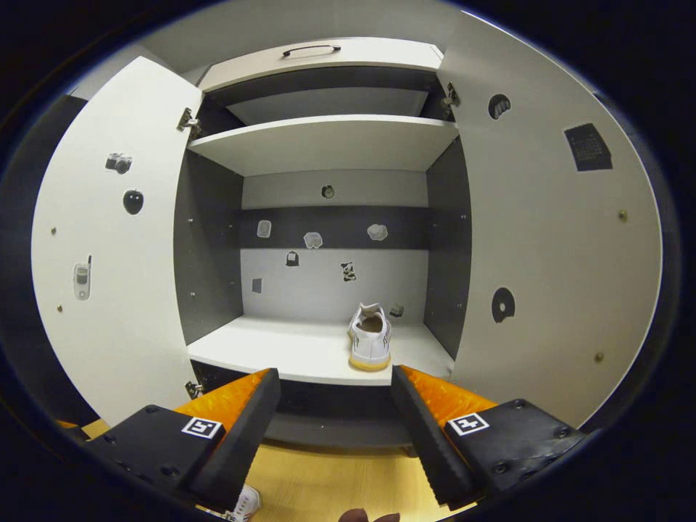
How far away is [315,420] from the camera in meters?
0.373

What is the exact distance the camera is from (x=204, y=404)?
0.251 feet

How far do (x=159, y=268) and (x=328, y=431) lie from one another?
452mm

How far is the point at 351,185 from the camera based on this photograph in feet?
1.834

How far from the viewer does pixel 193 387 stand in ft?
0.982

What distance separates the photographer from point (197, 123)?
0.932 feet

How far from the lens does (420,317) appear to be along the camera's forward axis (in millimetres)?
574

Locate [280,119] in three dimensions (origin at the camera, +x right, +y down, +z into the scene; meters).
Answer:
(-0.171, -0.432, 0.496)

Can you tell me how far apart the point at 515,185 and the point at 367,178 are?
430mm

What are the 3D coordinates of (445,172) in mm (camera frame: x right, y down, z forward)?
(189, -193, 388)

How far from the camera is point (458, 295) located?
0.348 m

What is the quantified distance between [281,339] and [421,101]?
2.219ft

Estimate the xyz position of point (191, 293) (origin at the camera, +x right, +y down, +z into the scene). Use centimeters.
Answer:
(-28.9, 6.6, 35.4)

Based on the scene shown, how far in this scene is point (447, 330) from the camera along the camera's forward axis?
1.248 feet

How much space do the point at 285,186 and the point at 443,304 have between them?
49.5 centimetres

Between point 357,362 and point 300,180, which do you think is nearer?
point 357,362

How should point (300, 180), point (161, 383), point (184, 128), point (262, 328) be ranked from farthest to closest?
point (300, 180)
point (262, 328)
point (184, 128)
point (161, 383)

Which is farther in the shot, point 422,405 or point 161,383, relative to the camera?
point 161,383

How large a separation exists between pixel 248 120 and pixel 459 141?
517 mm

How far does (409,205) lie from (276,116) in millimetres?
437

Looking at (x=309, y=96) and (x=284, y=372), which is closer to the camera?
(x=284, y=372)

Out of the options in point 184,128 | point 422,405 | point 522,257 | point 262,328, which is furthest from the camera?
point 262,328

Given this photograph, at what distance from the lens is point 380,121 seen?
28.8cm
